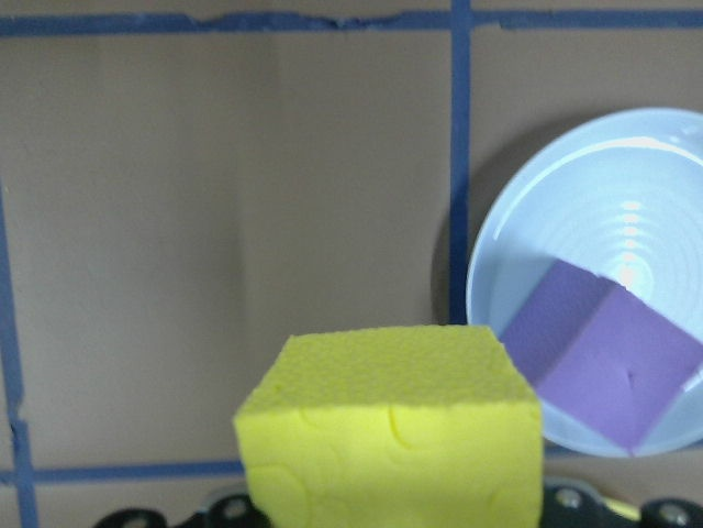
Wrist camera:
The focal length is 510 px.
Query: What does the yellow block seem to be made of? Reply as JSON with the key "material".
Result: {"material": "foam"}
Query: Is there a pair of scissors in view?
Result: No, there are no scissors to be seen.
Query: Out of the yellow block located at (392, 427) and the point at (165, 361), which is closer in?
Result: the yellow block located at (392, 427)
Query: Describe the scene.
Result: A yellow block is close to the camera at the bottom, by the dark parts of the gripper. To the right, a purple block sits in a pale blue round dish. The brown surface below is marked with lines of blue tape.
